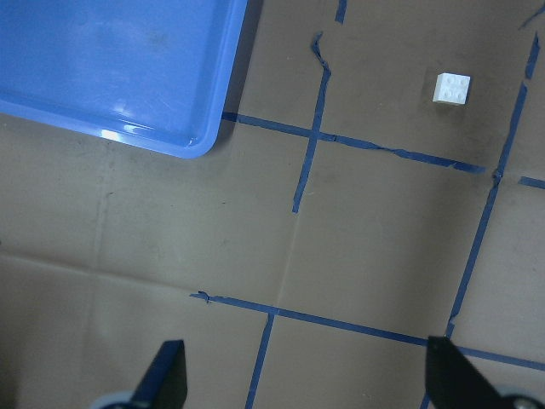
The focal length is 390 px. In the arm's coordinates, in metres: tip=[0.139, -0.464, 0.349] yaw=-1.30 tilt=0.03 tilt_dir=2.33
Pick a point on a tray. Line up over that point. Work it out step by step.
Tray: pixel (133, 72)
Spot straight below the gripper: (292, 219)
Gap right in the image ≈ -0.194 m
Gap up in the image ≈ 0.188 m
Image right, in the arm's axes = (cos(yaw), sin(yaw)) = (cos(-1.30), sin(-1.30)) = (0.267, -0.964)
Image up, in the arm's axes = (-sin(yaw), cos(yaw)) = (0.964, 0.267)
Move = gap right × image right + gap up × image up = -0.194 × (0.267, -0.964) + 0.188 × (0.964, 0.267) = (0.129, 0.237) m
New position = tip + move = (0.139, -0.464) + (0.129, 0.237) = (0.268, -0.227) m
Distance to move = √(0.129² + 0.237²) = 0.270 m
Lined up already (within 0.02 m)? 0.270 ≥ 0.02, so no
